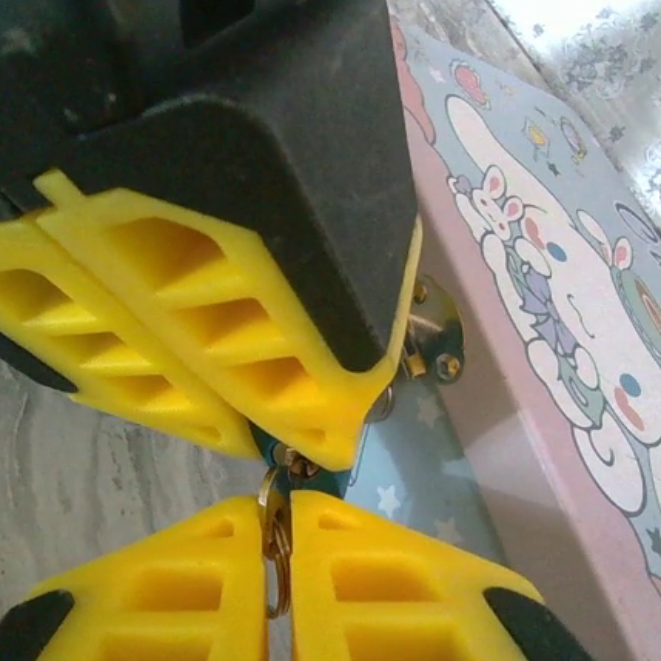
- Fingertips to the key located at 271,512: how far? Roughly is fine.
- I'd put it at 1 cm.
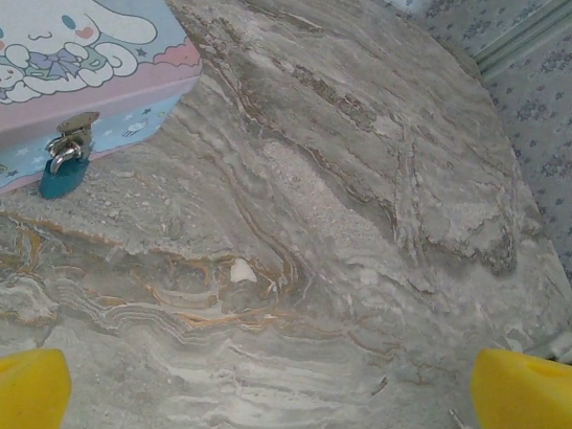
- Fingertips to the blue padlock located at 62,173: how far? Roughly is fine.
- I'd put it at 18 cm.
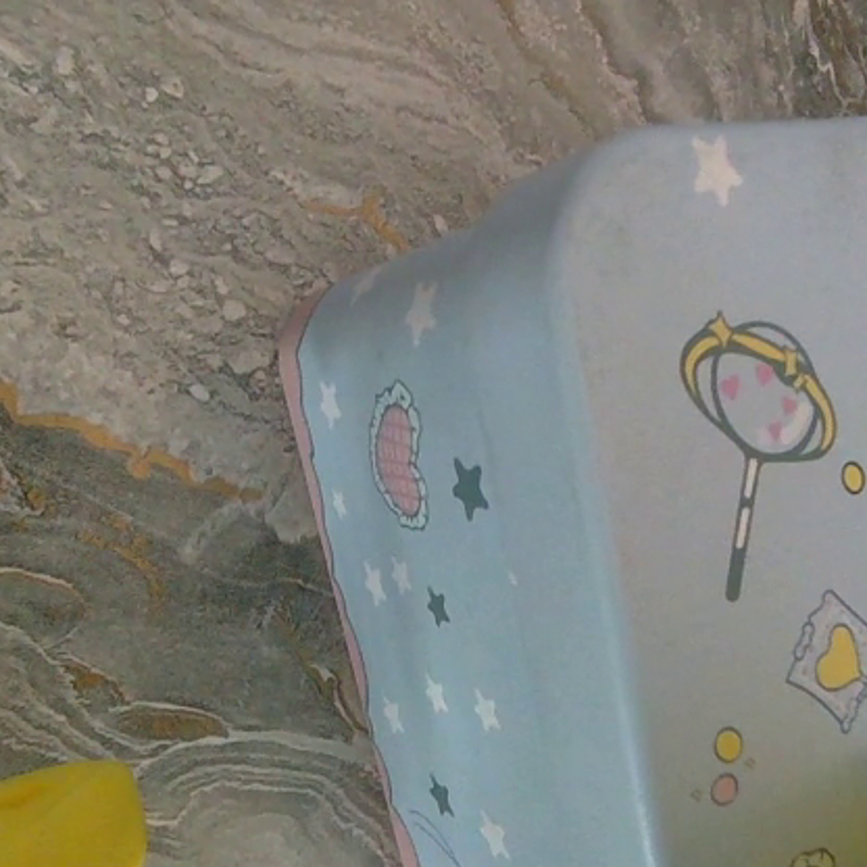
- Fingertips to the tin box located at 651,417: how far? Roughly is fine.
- I'd put it at 5 cm.
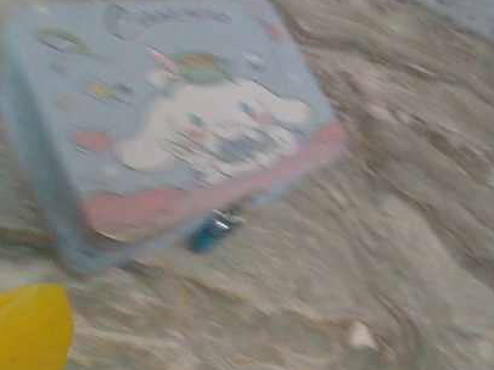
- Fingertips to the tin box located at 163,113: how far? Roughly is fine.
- I'd put it at 17 cm.
